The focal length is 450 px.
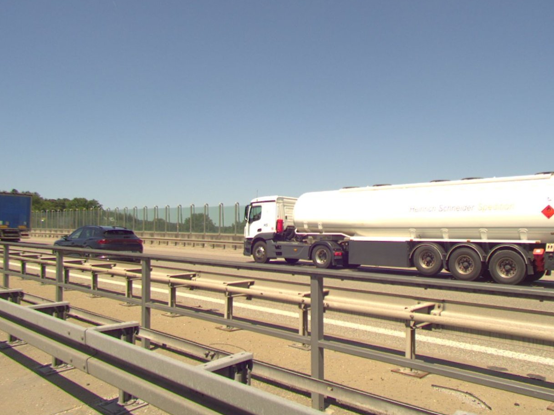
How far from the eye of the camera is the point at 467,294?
432 inches

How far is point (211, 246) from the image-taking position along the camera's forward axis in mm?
37633

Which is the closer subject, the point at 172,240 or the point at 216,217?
the point at 172,240

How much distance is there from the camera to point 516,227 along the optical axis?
44.3ft

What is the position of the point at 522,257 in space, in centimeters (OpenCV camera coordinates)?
(724, 143, 1302)

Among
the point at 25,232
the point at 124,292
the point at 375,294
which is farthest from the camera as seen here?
the point at 25,232

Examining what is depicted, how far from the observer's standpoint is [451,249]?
47.9 ft

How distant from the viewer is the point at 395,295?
10.7 m

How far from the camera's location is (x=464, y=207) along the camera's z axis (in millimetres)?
14481

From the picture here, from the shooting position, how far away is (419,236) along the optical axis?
15.7 m

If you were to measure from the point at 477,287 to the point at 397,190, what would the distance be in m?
5.07

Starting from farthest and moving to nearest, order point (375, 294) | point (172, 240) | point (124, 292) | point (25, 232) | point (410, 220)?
1. point (25, 232)
2. point (410, 220)
3. point (172, 240)
4. point (375, 294)
5. point (124, 292)

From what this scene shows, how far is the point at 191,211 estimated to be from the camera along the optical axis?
3971cm

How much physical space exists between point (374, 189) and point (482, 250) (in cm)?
501

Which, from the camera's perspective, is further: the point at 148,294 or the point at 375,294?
the point at 375,294

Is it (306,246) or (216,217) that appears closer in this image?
(306,246)

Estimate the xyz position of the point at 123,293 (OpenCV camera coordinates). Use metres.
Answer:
(-3.16, 1.74, 9.55)

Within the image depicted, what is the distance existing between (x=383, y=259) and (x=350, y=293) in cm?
639

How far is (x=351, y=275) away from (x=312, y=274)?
1.43 m

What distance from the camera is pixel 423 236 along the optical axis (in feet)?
51.2

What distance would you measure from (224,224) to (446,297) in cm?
2785

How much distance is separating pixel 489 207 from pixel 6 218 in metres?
32.6

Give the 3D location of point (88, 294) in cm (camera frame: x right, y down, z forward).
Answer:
(-380, 172, 941)
